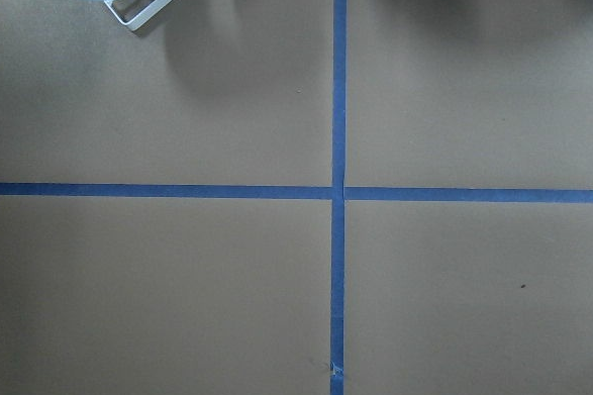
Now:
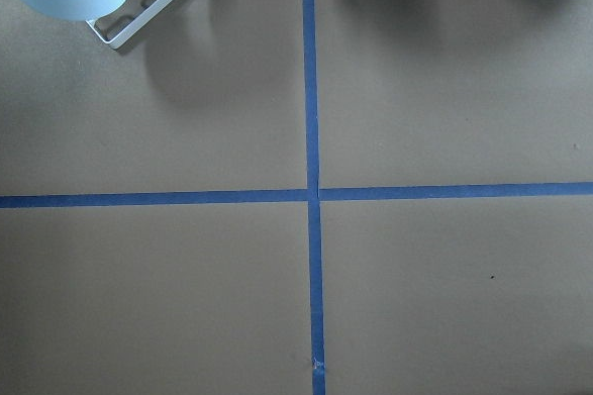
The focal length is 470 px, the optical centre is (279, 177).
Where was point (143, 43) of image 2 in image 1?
[163, 26]
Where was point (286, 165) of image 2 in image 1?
[310, 160]
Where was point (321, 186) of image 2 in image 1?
[347, 184]
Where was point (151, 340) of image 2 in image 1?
[163, 338]
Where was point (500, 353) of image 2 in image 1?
[527, 365]
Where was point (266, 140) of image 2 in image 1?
[290, 134]
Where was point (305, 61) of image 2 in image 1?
[334, 50]
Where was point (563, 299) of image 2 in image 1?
out of view
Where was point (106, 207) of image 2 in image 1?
[120, 198]
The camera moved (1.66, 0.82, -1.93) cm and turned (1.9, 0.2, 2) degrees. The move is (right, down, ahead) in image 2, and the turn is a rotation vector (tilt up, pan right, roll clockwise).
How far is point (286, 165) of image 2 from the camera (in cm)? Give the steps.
In image 1: (310, 160)
Lens distortion: small
With the camera's turn undone = (310, 160) rotated by (-1.9, -0.2, -2) degrees = (308, 175)
Disparity in x = 308 − 286 = 22 px
Pixels from centre = 308 − 279 = 29 px
Depth = (focal length × move right − pixels from centre × move ahead) ÷ disparity = (470 × 1.66 − 29 × (-1.93)) ÷ 22 = (780.2 − (-55.97)) ÷ 22 = 836.17 ÷ 22 = 38.0 cm
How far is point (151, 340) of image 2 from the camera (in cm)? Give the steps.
In image 1: (163, 338)
Lens distortion: small
With the camera's turn undone = (163, 338) rotated by (-1.9, -0.2, -2) degrees = (166, 360)
Disparity in y = 360 − 340 = 20 px
Pixels from centre = 360 − 177 = 183 px
Depth = (focal length × move down − pixels from centre × move ahead) ÷ disparity = (470 × 0.82 − 183 × (-1.93)) ÷ 20 = (385.4 − (-353.19)) ÷ 20 = 738.59 ÷ 20 = 36.9 cm
